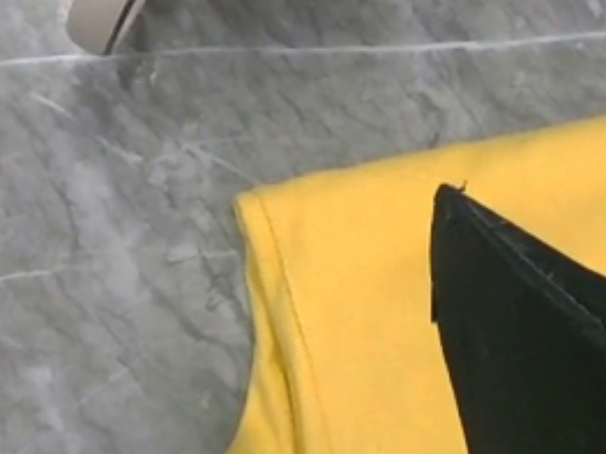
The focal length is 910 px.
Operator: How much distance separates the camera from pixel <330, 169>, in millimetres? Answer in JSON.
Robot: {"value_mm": 338}
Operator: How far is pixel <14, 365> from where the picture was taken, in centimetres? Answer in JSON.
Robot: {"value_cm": 30.8}
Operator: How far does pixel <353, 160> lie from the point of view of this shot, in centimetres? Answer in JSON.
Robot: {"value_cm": 34.1}
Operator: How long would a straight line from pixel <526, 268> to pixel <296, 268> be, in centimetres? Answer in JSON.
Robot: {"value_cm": 19.7}
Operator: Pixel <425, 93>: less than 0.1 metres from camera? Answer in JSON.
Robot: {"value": false}
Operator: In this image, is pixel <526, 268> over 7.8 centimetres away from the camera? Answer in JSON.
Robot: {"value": true}
